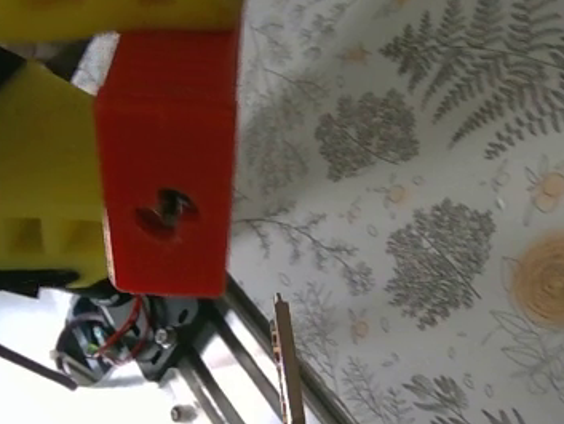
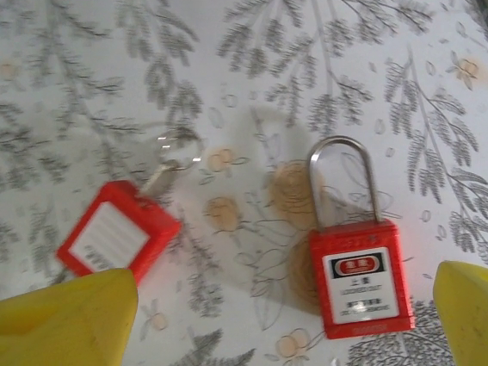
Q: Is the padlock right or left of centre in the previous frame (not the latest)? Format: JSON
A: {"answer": "left"}
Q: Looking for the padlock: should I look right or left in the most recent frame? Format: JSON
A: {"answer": "right"}
